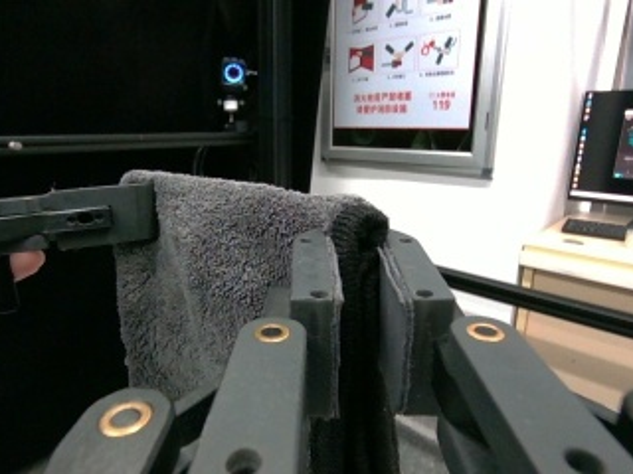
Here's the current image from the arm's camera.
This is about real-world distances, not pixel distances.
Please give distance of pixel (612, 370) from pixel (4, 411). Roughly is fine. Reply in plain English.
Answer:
Pixel (612, 370) and pixel (4, 411) are 1.63 m apart.
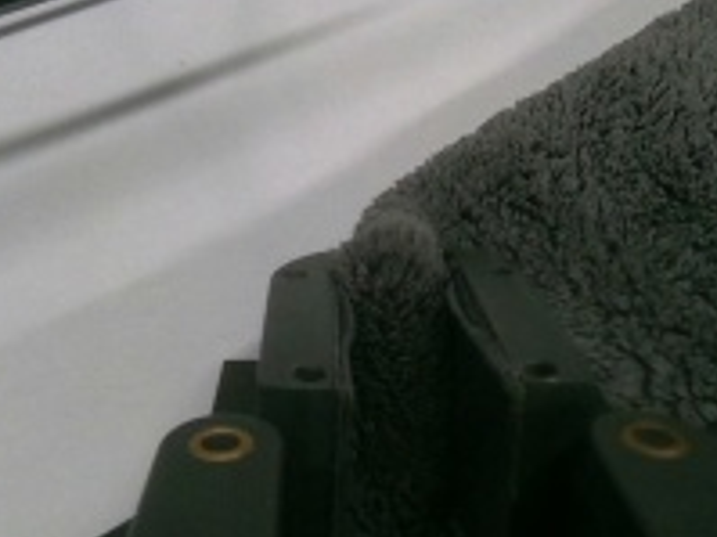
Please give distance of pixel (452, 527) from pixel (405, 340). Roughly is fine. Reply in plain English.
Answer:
Pixel (452, 527) and pixel (405, 340) are 0.02 m apart.
